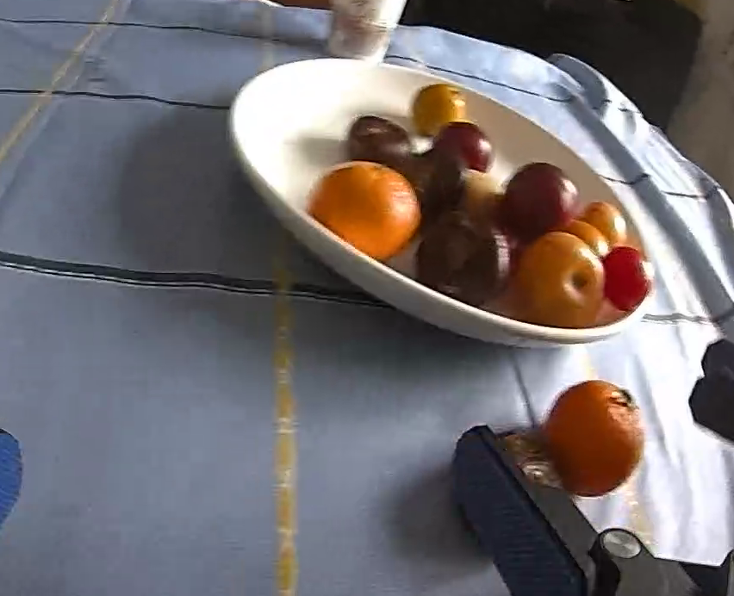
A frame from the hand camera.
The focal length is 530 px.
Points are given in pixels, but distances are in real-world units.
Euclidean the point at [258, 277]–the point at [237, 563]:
4.9 inches
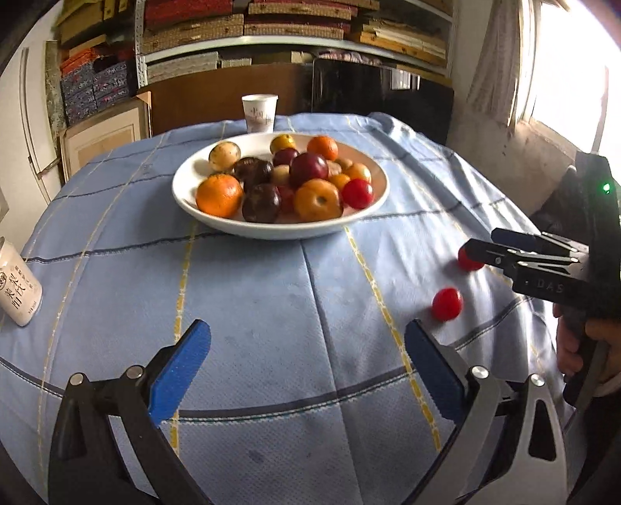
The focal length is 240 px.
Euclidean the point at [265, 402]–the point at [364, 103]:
54.1 inches
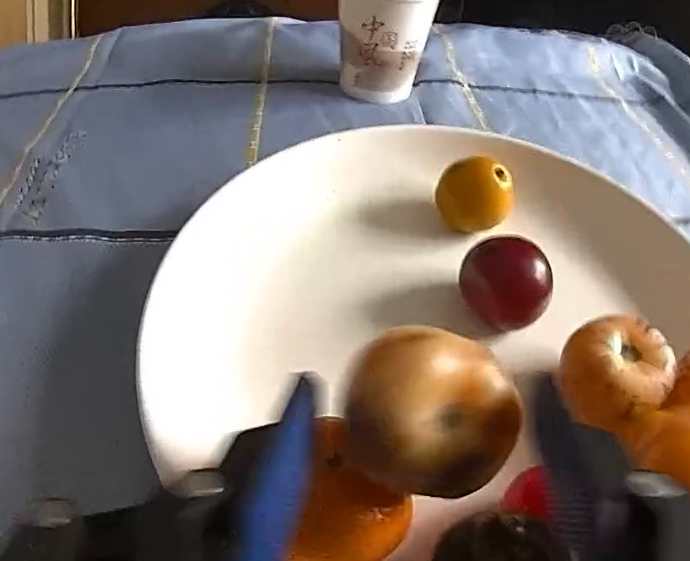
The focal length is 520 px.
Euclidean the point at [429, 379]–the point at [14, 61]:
18.8 inches
